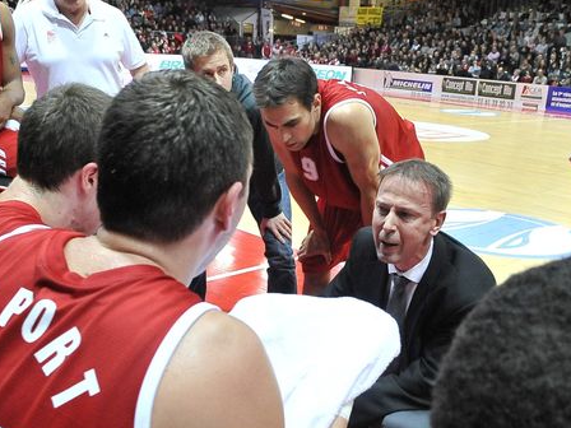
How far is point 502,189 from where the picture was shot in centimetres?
696

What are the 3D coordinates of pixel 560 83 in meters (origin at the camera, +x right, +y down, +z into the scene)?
(7.17, -3.41, 16.83)

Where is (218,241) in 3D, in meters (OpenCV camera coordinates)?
(-0.12, 0.05, 1.19)

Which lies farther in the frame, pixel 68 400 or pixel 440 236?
pixel 440 236

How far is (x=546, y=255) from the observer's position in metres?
4.70

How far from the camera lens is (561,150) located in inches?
386

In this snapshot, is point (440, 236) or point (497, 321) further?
point (440, 236)

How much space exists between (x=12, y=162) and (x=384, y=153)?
1.58 metres

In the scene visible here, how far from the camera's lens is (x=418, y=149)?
322cm

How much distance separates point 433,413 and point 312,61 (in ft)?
80.1

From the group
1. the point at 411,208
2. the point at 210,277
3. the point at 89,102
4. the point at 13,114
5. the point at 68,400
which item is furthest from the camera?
the point at 210,277

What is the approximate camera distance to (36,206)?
1.57 m

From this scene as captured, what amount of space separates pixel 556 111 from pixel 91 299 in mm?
17113

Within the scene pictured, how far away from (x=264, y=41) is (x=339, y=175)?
23.7m

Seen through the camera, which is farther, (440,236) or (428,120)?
(428,120)

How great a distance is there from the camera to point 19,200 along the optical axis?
1.56 metres

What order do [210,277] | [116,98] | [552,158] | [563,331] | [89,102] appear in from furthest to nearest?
1. [552,158]
2. [210,277]
3. [89,102]
4. [116,98]
5. [563,331]

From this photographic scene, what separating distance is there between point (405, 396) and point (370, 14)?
31392 millimetres

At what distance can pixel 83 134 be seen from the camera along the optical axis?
1584 mm

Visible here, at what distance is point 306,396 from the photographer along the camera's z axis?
1.15 meters

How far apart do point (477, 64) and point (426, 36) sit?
226 inches

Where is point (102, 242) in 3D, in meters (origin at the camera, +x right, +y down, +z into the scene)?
(-0.31, 0.05, 1.10)

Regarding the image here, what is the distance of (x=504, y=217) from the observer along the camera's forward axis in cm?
580
